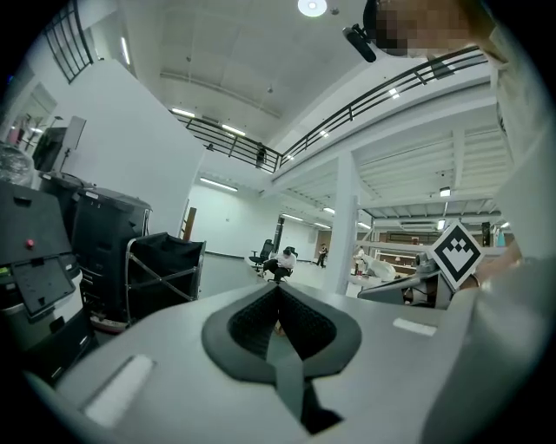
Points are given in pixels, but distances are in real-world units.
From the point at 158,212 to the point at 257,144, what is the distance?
11.076ft

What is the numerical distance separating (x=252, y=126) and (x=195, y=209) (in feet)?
16.14

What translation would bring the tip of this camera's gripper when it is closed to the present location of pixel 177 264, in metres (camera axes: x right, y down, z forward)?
(-0.656, 0.232, 0.596)

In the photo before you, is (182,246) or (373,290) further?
(182,246)

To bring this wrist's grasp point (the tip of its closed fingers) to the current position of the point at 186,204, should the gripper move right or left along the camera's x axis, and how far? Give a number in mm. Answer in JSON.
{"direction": "left", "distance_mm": 1157}

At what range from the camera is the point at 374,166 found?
6.539 feet

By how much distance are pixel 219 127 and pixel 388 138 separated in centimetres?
388.4

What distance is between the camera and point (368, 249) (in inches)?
65.67

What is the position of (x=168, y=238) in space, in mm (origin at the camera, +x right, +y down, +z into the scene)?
(-1262, 217, 1247)

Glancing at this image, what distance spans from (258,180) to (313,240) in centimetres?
411.0

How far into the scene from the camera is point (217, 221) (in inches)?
161.38

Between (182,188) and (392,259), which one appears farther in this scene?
(392,259)

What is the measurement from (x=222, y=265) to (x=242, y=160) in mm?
2862

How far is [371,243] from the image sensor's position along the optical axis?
1.21 meters

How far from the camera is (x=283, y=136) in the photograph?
4.39 m

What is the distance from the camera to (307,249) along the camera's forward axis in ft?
20.30

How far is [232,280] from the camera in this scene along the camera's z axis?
2.39m

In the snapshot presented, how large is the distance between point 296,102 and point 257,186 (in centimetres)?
344.7

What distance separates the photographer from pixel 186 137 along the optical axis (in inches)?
54.38

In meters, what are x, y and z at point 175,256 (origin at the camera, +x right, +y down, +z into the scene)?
(-0.667, 0.236, 0.710)

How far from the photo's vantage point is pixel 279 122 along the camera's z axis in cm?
477.4

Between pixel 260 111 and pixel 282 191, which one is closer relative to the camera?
pixel 282 191

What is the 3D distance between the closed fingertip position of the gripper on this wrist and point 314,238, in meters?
6.53

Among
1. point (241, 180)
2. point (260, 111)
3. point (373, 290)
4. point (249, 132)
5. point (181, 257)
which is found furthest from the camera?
point (249, 132)

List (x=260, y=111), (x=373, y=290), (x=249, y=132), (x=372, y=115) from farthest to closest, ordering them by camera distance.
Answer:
(x=249, y=132) → (x=260, y=111) → (x=372, y=115) → (x=373, y=290)

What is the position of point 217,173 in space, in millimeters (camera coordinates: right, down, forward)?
(-1615, -1241, 3235)

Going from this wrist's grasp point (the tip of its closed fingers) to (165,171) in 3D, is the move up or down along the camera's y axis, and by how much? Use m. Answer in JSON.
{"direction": "up", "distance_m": 0.643}
